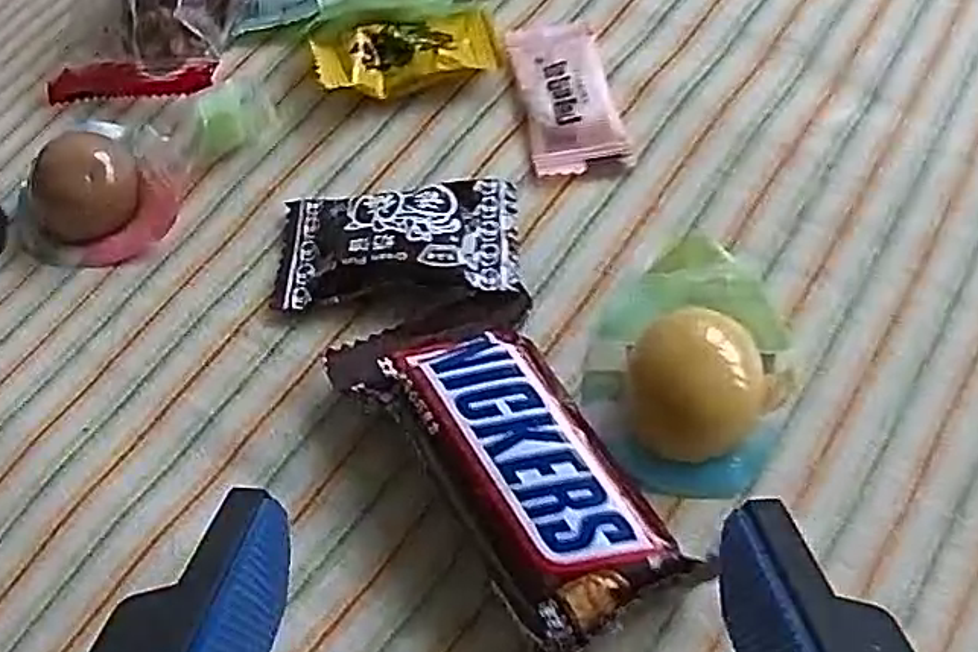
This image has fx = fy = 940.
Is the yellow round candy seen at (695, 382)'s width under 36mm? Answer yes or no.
Yes
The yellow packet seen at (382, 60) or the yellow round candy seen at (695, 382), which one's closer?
The yellow round candy
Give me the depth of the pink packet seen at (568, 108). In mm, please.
211mm
